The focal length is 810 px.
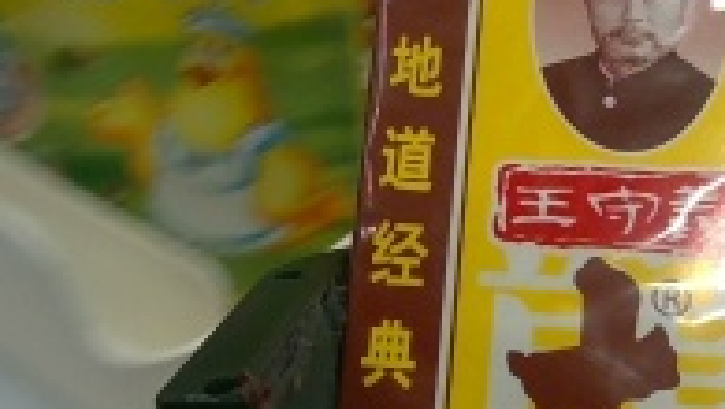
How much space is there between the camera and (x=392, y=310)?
79mm

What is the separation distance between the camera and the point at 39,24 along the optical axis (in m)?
0.247

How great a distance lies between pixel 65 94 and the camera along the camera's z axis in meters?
0.256

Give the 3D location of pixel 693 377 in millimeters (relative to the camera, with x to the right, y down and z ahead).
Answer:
(31, 16, 72)

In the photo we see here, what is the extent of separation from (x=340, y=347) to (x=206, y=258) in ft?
0.658

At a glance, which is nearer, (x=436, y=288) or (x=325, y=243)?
(x=436, y=288)

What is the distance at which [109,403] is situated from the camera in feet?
0.798

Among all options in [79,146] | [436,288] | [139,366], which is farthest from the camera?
[79,146]

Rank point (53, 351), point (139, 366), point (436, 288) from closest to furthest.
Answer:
point (436, 288), point (139, 366), point (53, 351)

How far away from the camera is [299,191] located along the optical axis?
10.29 inches

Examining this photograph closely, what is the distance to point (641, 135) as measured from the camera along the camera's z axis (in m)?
0.079

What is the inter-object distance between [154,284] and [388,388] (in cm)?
18.1

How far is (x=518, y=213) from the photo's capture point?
0.258ft

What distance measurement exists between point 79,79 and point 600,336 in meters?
0.210

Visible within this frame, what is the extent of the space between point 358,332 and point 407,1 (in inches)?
1.38

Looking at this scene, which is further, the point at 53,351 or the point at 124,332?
the point at 124,332

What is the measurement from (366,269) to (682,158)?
0.110ft

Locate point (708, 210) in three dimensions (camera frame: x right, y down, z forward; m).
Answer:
(0.034, 0.000, 0.076)

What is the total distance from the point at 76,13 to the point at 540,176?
0.637ft

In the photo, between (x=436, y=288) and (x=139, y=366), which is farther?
(x=139, y=366)

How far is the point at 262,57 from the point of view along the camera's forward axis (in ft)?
0.789

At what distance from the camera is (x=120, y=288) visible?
25.7 centimetres

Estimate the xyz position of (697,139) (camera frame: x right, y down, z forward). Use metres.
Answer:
(0.034, -0.007, 0.078)
